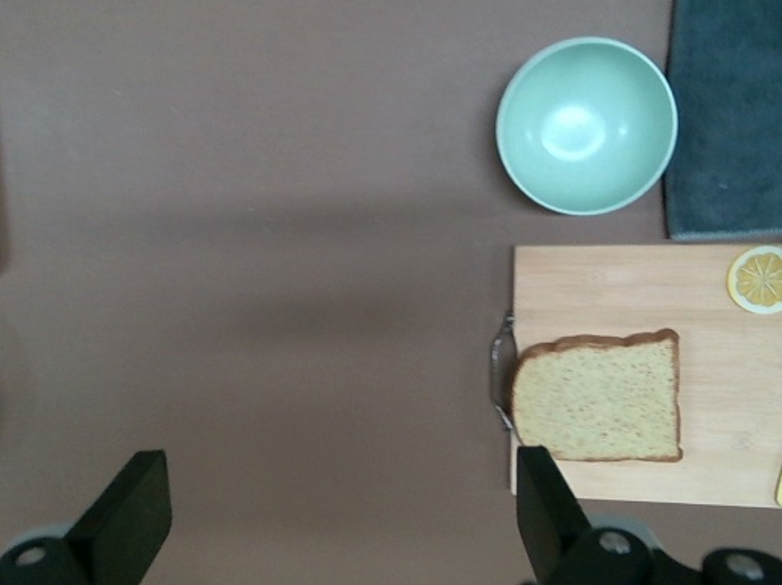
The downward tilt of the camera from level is 74°.
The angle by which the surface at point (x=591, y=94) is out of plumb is 67°.
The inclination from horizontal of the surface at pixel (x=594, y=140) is 11°.
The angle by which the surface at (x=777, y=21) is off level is 2°.
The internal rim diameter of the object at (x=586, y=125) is 12.5 centimeters.
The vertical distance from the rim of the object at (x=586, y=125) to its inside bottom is 4.0 centimeters.
